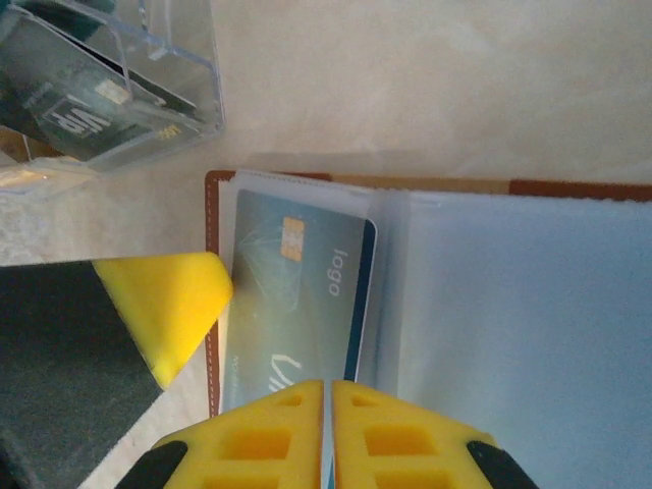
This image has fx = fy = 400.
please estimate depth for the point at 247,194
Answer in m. Close to 0.122 meters.
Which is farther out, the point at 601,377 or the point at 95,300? I think the point at 95,300.
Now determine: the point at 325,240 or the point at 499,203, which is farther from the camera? The point at 325,240, I'd say.
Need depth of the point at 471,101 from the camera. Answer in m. Looks like 0.084 meters.
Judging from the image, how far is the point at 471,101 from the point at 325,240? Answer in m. Approximately 0.045 meters.
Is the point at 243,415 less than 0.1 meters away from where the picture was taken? yes
